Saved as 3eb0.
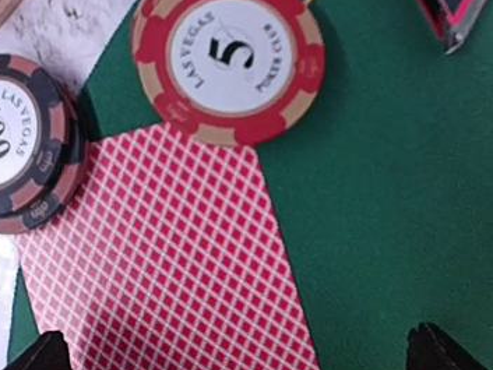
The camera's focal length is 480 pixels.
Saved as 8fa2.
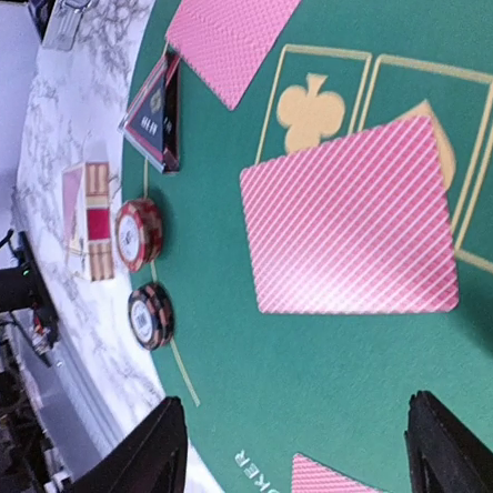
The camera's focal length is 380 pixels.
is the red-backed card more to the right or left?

right

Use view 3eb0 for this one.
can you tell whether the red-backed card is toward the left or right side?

left

